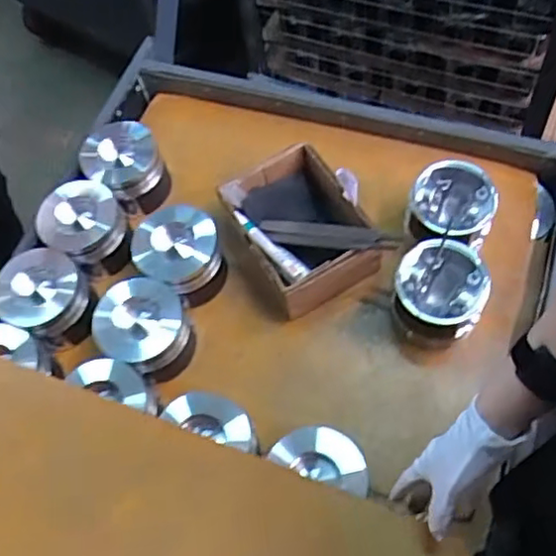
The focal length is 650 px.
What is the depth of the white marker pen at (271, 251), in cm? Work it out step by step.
Opposite edges: (232, 212), (306, 277)
Physical span across the view: about 14.1 cm
Span in pixels = sqrt((306 - 232)^2 + (277 - 212)^2) = 98 px
Distance = focal length * physical span / span in pixels = 650 * 14.1 / 98 = 93.5 cm
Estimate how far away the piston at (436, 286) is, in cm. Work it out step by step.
Opposite edges: (439, 238), (439, 346)
Physical span across the view: about 13.9 cm
Span in pixels = 346 - 238 = 108 px
Distance = focal length * physical span / span in pixels = 650 * 13.9 / 108 = 83.7 cm
